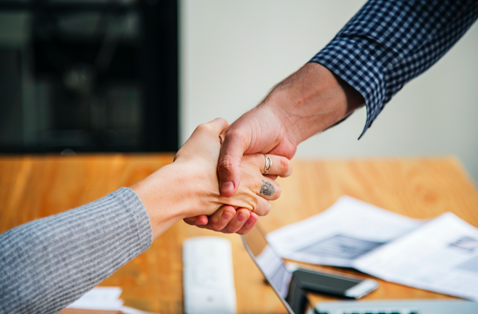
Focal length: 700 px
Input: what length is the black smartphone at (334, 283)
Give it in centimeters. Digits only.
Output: 12.4
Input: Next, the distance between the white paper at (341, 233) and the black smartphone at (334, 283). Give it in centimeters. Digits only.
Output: 16.6
